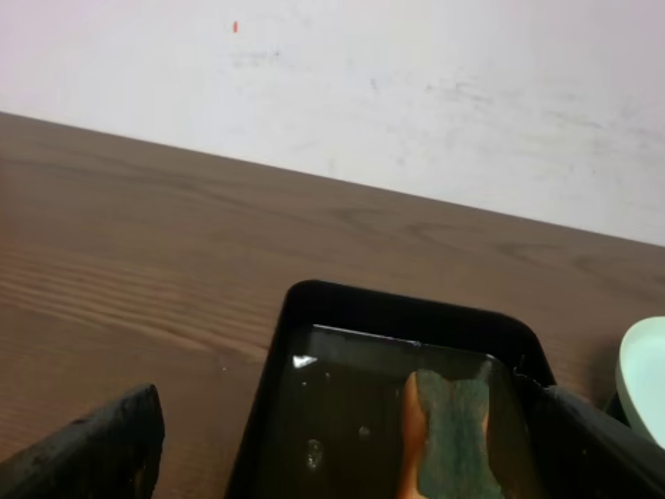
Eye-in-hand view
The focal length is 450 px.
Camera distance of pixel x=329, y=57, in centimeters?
53
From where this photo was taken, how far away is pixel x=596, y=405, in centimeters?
33
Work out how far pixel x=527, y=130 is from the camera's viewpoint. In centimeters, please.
55
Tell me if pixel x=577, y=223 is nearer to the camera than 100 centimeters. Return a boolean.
True
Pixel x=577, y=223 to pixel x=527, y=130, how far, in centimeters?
16
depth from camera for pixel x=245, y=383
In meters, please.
0.30
